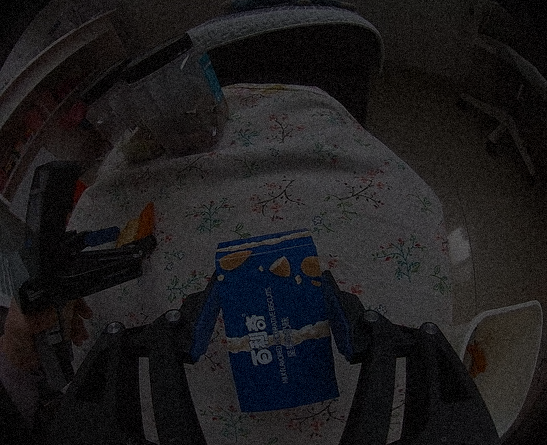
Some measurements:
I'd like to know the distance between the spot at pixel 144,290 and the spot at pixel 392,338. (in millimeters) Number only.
229
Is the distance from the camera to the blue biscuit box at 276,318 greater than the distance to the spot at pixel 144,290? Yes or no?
no
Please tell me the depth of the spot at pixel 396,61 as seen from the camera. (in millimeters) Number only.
694
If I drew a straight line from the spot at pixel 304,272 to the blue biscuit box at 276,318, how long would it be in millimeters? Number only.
27
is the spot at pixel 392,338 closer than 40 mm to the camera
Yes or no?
no
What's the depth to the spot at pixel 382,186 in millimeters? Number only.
204
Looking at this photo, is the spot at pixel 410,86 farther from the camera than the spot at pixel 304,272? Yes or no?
yes
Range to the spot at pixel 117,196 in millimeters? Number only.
265
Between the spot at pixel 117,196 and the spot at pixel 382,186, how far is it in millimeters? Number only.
368
